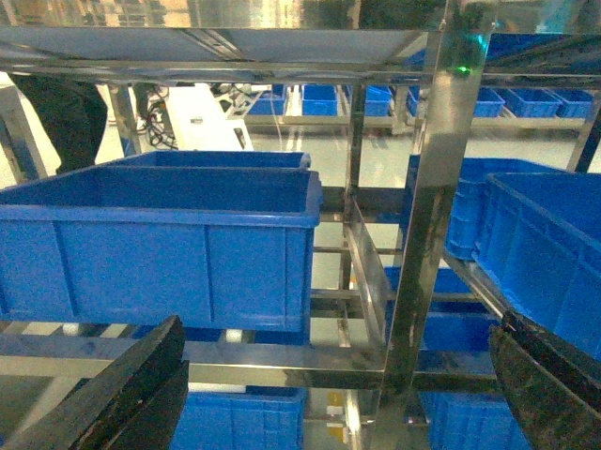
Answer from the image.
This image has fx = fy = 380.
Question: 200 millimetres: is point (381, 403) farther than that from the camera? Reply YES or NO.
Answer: YES

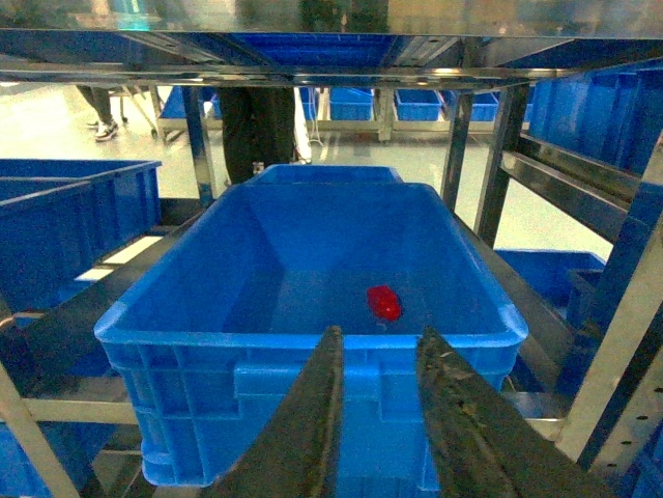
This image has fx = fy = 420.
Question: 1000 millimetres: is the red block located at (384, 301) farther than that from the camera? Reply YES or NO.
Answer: NO

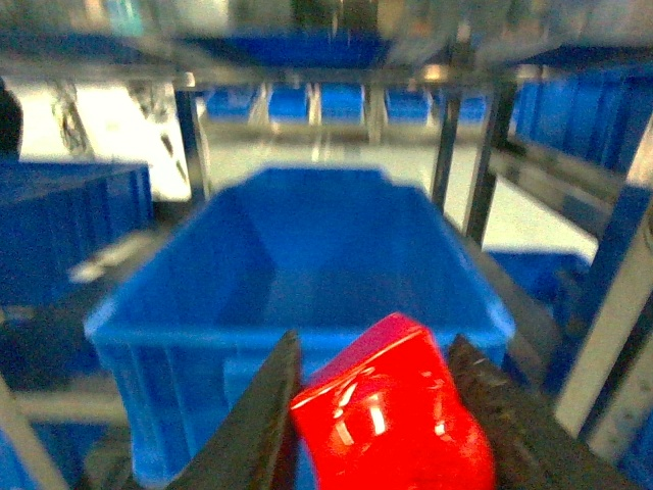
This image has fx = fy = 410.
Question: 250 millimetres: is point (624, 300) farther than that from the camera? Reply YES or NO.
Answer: YES

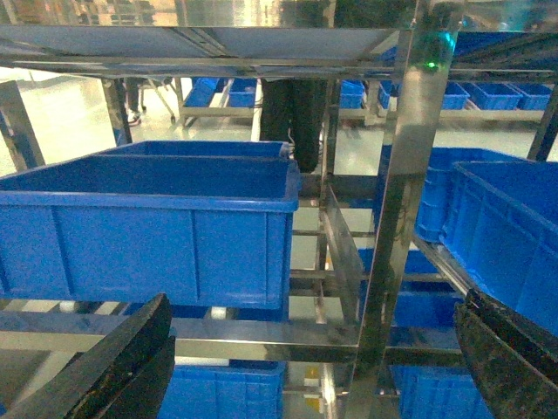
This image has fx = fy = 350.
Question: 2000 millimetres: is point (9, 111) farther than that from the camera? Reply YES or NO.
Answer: NO

